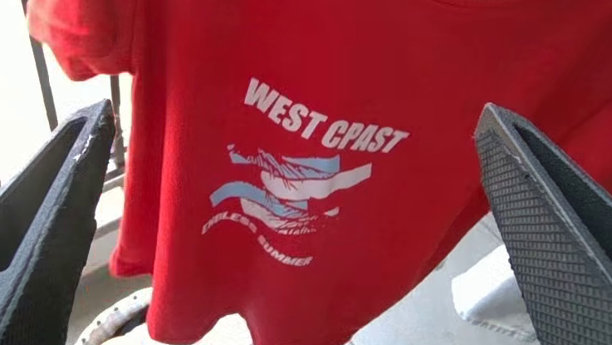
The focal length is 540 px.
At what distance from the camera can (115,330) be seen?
0.96 metres

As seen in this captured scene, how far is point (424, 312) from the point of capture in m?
1.43

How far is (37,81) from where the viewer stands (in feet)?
2.88

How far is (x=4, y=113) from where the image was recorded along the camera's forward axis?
0.89m

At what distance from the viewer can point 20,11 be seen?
769mm
